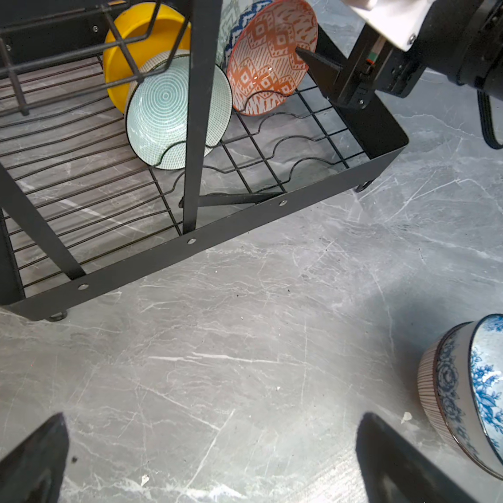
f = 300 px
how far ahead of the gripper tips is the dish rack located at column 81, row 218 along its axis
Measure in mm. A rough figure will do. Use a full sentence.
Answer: The axial distance from the jaws to the dish rack is 245 mm.
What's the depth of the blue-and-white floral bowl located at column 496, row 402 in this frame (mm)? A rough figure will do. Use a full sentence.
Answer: The picture puts the blue-and-white floral bowl located at column 496, row 402 at a depth of 272 mm.
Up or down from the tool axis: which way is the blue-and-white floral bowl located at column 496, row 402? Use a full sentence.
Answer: To aim directly at the blue-and-white floral bowl located at column 496, row 402, the end effector must shift, in its own frame, down.
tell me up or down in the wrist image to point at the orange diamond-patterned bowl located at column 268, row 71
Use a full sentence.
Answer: For pointing at the orange diamond-patterned bowl located at column 268, row 71, the required shift in the wrist image is up.
